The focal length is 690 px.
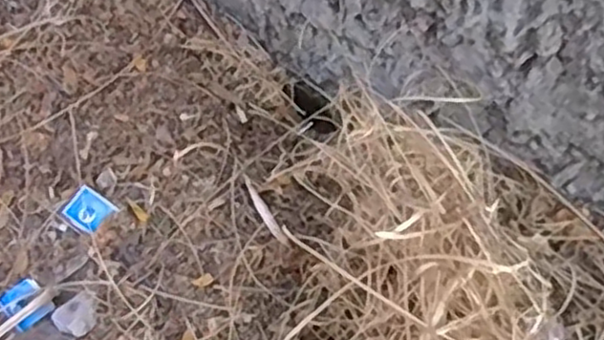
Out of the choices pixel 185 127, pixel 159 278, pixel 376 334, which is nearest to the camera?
pixel 376 334

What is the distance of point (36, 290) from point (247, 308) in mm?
305

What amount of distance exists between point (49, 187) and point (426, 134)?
567mm

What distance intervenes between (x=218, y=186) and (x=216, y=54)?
0.260m

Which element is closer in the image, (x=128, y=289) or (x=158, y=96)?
(x=128, y=289)

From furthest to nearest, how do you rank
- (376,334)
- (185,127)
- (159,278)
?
(185,127)
(159,278)
(376,334)

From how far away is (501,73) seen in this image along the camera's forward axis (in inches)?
39.16

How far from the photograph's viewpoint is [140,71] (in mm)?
1156

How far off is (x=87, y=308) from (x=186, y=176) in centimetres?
24.7

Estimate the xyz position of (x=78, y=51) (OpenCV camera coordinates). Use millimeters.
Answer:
(-373, -196, 1149)

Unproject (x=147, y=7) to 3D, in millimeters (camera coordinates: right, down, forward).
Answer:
(-270, -280, 1211)

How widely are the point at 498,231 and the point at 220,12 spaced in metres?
0.609

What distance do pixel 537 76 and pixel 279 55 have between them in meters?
0.434

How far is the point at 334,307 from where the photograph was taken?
0.911 m

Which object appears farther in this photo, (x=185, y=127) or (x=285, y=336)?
(x=185, y=127)

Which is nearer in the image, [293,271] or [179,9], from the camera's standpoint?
[293,271]

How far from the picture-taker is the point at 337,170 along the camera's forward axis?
0.952 meters

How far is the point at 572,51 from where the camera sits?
92.6 centimetres

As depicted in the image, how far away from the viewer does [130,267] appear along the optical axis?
982 millimetres

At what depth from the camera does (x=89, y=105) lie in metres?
1.108

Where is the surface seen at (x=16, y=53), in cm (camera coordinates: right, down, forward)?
(-47.1, -19.2, 113.1)

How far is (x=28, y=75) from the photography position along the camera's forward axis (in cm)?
111.2

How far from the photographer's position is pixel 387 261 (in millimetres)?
875
